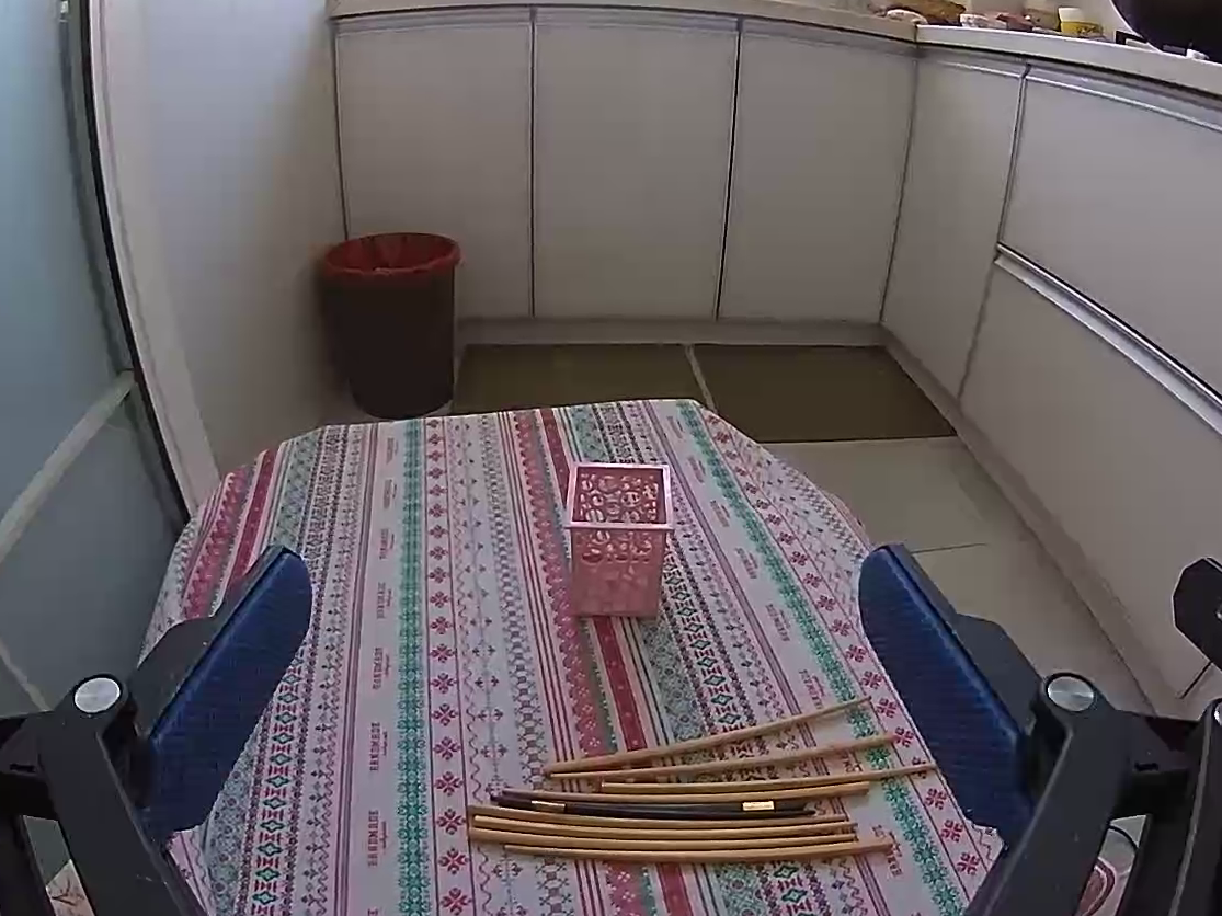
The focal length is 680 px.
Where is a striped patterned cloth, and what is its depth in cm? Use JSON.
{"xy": [445, 671], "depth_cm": 45.6}
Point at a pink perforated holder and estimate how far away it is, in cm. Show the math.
Position in the image: (634, 497)
Edge pixels: (619, 464), (619, 615)
Size in pixels = 615 − 464 = 151 px
Actual size ≈ 11.9 cm
Distance = focal length × actual size / size in pixels = 680 × 11.9 / 151 = 53.6 cm
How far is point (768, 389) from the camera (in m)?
1.365
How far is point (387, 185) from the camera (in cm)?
130.8
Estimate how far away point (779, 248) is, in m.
1.409
